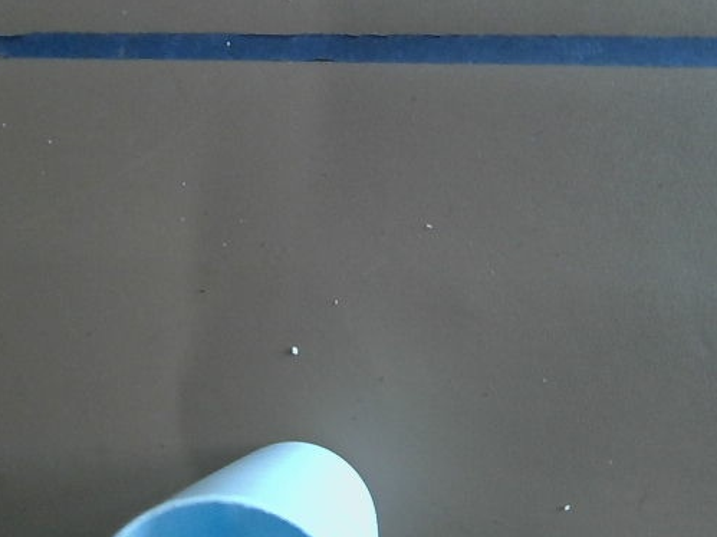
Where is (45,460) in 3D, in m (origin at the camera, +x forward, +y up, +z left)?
(0.254, -0.074, 0.121)

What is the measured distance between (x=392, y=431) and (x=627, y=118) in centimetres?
13.3

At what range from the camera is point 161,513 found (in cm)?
16.8

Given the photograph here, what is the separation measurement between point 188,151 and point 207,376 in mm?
83

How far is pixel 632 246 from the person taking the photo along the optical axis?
22.4 centimetres

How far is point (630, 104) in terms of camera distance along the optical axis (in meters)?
0.22

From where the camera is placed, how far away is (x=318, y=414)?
0.24 meters

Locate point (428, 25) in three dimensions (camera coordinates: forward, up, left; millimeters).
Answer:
(229, 84, -24)

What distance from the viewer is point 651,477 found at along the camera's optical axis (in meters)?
0.23

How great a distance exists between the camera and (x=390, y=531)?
238mm

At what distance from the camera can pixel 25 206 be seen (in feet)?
0.82

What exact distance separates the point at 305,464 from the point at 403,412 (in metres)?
0.04

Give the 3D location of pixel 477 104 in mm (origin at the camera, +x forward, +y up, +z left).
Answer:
(228, 56, -41)

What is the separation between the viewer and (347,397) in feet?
0.78

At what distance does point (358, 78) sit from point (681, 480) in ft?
0.57

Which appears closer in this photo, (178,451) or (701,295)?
(701,295)

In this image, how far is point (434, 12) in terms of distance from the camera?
0.23 metres

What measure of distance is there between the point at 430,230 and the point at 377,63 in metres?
0.06

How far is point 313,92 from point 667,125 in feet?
0.39

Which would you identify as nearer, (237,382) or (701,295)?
(701,295)
